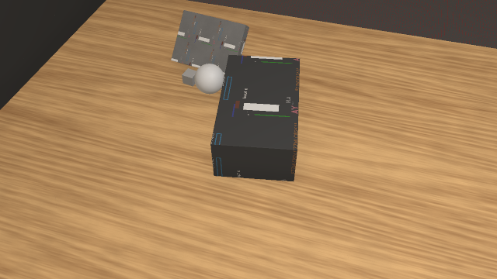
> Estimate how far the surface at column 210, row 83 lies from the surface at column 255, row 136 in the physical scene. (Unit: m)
0.19
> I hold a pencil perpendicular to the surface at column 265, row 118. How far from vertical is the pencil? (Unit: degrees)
0
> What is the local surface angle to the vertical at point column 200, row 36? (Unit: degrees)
43
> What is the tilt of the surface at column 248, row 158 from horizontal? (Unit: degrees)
90
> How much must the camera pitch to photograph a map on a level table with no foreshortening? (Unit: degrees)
42
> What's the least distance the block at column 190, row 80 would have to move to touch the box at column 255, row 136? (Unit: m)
0.07
